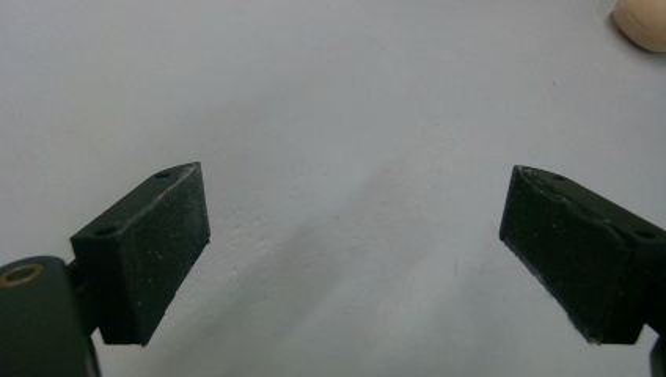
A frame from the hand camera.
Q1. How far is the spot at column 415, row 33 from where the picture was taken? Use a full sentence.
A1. From where the picture was taken, the spot at column 415, row 33 is about 8.1 inches away.

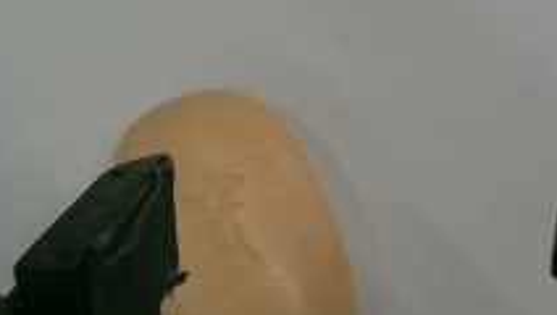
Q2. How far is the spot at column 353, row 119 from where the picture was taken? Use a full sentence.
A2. From where the picture was taken, the spot at column 353, row 119 is about 7.6 inches away.

